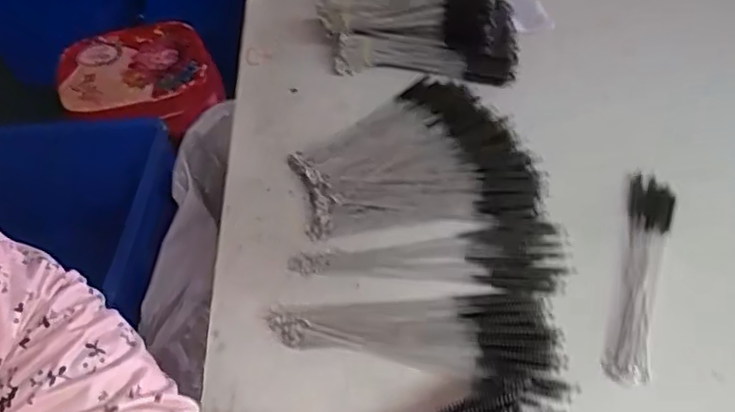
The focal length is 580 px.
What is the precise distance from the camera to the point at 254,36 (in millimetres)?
758

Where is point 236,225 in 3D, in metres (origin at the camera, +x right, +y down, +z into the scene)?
(-0.119, 0.018, 0.533)

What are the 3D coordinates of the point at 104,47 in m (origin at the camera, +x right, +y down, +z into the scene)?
(-0.519, -0.314, 1.153)

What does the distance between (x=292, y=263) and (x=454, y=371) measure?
0.524 feet

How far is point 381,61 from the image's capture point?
26.44 inches

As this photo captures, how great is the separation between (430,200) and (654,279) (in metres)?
0.189

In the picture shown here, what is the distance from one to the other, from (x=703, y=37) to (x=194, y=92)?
837 millimetres

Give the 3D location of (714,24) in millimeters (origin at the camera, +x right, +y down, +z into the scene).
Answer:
(543, -284, 913)

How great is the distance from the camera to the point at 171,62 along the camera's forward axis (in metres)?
1.125

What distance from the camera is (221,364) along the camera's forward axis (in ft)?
1.420

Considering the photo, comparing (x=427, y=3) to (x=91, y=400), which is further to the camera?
(x=427, y=3)

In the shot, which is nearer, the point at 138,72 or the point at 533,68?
the point at 533,68

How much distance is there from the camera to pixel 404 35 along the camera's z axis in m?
0.644

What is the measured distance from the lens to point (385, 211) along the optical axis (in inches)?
20.16

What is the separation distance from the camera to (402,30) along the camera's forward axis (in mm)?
640

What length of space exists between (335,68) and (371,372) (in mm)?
384

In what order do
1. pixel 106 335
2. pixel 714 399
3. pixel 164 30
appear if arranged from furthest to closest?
1. pixel 164 30
2. pixel 714 399
3. pixel 106 335

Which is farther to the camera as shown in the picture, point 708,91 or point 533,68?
point 708,91

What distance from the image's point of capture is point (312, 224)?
50.8 centimetres

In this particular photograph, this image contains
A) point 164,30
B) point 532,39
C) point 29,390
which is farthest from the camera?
point 164,30

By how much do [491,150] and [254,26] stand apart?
16.20 inches

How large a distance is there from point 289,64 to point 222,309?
34.9 cm

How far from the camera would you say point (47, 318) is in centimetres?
28.9
